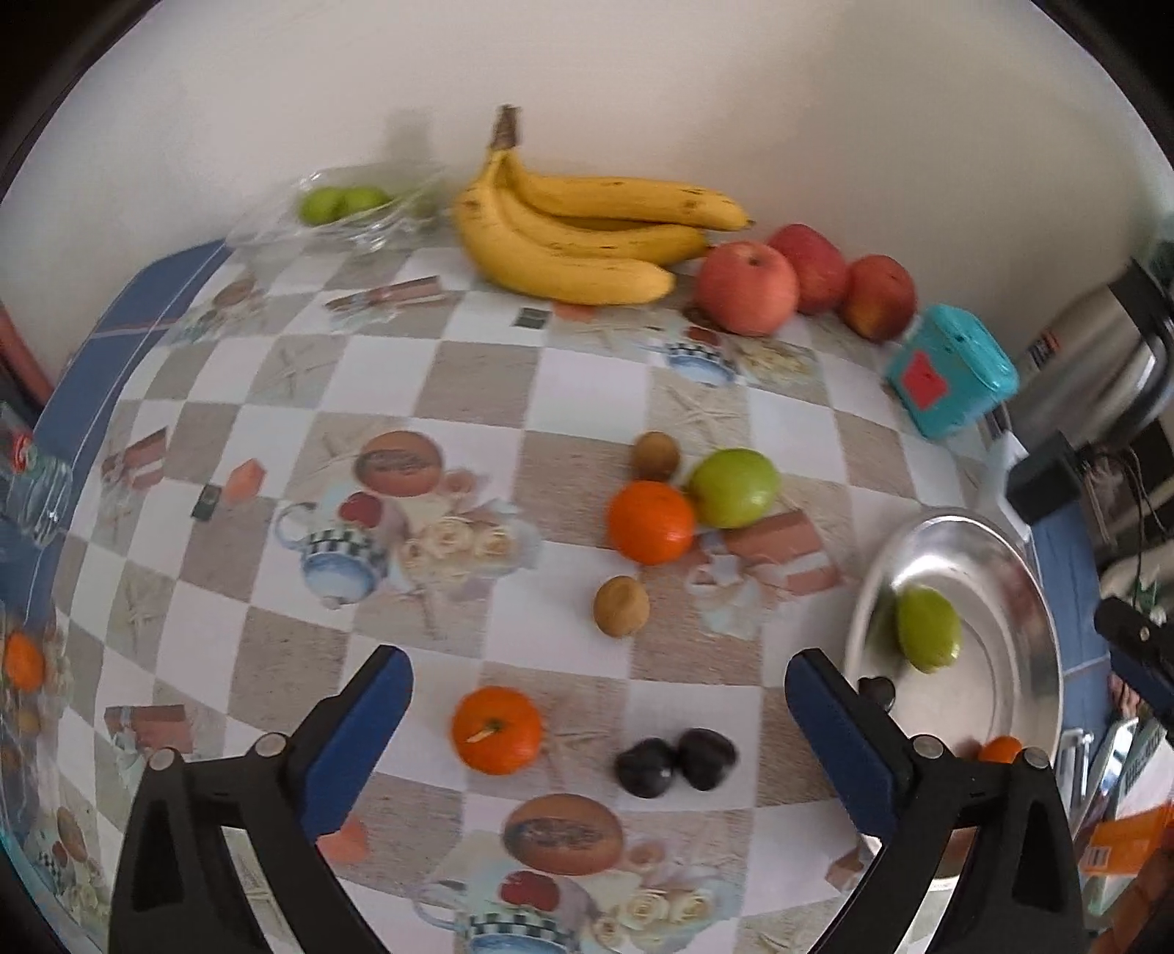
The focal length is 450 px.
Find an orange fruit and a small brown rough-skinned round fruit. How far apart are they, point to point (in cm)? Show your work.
Orange fruit: at (650, 514), depth ≈ 19.3 cm
Small brown rough-skinned round fruit: at (621, 601), depth ≈ 19.1 cm
Difference in the image plane ≈ 3.9 cm
Depth difference = 19.3 - 19.1 = 0.2 cm
Total distance = sqrt(difference in the image plane^2 + depth difference^2) = sqrt(3.9^2 + 0.2^2) = 3.9 cm
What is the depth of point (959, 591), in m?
0.23
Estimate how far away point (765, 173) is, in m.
0.29
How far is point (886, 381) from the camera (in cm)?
30.2
